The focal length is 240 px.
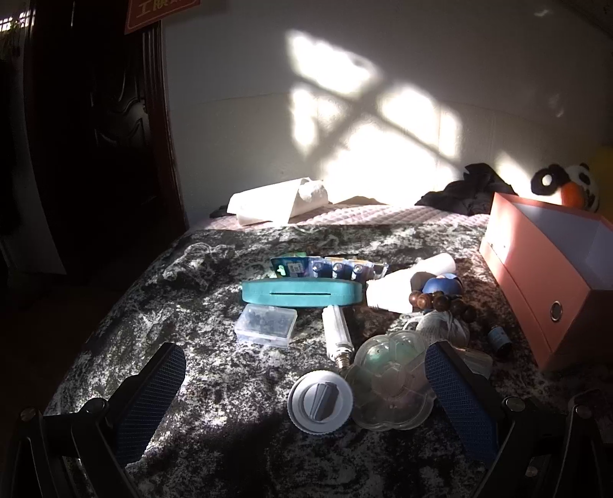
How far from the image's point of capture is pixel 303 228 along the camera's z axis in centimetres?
60.8

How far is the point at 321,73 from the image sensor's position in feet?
2.150

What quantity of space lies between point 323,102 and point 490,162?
0.548 metres

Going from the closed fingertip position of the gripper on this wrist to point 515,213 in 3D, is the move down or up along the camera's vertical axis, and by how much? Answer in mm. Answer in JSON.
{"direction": "up", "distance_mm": 106}

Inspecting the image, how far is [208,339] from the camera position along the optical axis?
1.103 feet

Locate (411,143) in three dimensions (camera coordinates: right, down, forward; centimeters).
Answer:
(30.4, -32.9, 72.1)

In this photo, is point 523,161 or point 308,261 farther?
point 523,161

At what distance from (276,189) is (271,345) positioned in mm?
424

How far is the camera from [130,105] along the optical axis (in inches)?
54.66

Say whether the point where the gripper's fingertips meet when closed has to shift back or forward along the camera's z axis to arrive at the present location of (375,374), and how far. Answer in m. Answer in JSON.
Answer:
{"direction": "forward", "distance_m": 0.111}

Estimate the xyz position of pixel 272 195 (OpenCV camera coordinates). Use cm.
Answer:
(-7.7, -14.4, 64.1)

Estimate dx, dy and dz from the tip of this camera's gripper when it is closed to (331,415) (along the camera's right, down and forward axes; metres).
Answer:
(0.023, 0.108, 0.094)

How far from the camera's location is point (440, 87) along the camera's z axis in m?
0.622

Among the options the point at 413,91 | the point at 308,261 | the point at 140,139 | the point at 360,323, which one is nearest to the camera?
the point at 360,323

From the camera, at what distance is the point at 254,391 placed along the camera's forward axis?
268 millimetres

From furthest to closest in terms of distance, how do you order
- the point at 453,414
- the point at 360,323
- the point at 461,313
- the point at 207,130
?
1. the point at 207,130
2. the point at 360,323
3. the point at 461,313
4. the point at 453,414

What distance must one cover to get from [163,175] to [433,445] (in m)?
1.015

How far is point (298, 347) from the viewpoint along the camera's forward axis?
0.324 metres

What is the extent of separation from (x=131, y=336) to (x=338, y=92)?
2.455 ft

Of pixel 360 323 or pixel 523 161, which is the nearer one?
pixel 360 323

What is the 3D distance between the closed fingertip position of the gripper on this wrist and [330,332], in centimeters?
19.2

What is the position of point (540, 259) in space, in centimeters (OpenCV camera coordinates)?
(31.8, 0.3, 28.2)

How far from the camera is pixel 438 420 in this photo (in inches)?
8.70

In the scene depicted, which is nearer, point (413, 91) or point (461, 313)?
point (461, 313)

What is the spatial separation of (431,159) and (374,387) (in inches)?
28.25

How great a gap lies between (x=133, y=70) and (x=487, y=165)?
2.040 m

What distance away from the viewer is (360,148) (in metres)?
0.750
